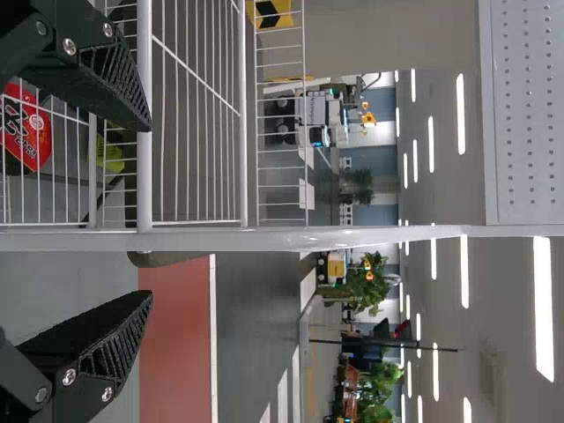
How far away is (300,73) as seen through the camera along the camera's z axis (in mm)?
2249

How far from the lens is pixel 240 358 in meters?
3.191

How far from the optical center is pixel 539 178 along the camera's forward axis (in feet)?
1.499

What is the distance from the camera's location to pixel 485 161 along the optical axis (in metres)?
0.470

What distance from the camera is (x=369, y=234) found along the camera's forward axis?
29.3cm

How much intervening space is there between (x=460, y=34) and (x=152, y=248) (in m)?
2.048

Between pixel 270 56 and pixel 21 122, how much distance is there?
1.713 m

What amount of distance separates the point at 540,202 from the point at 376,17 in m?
1.485

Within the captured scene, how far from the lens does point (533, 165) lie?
18.05 inches

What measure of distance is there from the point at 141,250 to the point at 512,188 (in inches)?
18.24

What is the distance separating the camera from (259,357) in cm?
374.6

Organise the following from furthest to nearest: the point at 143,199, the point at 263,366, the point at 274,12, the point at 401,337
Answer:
the point at 401,337, the point at 263,366, the point at 274,12, the point at 143,199

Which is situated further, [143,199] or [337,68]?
[337,68]

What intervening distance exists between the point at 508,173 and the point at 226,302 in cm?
277.0

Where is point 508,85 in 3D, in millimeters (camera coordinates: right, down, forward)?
(302, -168, 466)

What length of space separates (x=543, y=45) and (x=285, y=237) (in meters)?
0.465

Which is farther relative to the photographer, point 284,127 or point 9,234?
point 284,127

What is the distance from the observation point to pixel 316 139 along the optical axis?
4.534 m

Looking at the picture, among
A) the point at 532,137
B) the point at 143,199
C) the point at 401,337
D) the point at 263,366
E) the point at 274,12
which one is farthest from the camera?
the point at 401,337

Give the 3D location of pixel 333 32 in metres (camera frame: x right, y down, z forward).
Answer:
(0.242, -0.906, 1.760)

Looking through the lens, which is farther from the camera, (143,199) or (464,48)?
(464,48)

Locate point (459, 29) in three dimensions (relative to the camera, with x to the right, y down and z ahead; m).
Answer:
(0.874, -0.909, 1.732)

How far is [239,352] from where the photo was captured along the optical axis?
3.174 meters
